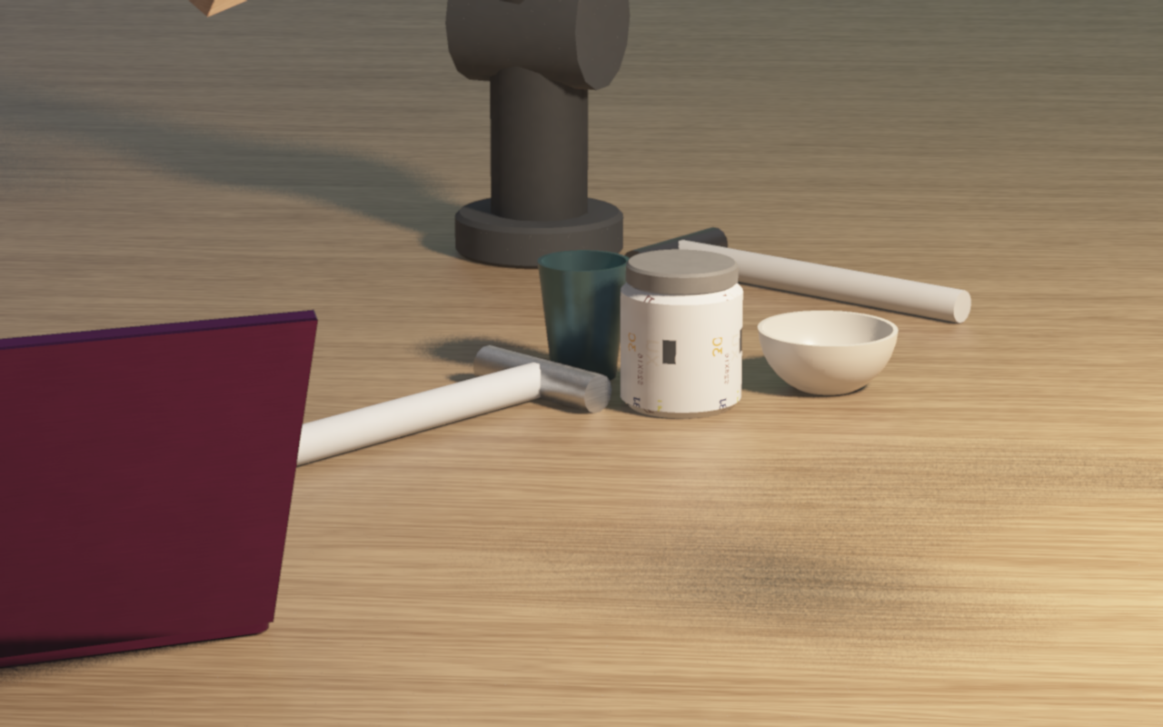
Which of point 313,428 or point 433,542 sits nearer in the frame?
point 433,542

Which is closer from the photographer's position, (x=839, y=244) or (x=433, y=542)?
(x=433, y=542)

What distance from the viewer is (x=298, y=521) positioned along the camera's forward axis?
5.729ft

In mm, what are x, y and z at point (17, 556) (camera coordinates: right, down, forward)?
(-287, 98, 1459)

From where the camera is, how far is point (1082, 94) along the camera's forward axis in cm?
316.8

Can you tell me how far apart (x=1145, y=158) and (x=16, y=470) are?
1653mm

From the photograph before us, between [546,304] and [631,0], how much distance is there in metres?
1.875

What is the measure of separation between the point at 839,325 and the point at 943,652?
561 mm

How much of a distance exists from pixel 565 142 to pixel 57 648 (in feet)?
3.152

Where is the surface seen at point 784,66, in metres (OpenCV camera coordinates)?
(0.236, -0.345, 3.340)

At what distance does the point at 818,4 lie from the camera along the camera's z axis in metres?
3.813

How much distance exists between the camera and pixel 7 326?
2193 mm

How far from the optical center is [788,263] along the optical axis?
7.518 ft

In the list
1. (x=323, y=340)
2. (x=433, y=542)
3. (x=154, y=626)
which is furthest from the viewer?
(x=323, y=340)

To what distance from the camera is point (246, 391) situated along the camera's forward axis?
1.431 metres

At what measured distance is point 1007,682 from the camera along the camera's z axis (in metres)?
1.493

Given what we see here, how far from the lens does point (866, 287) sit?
2.240 m
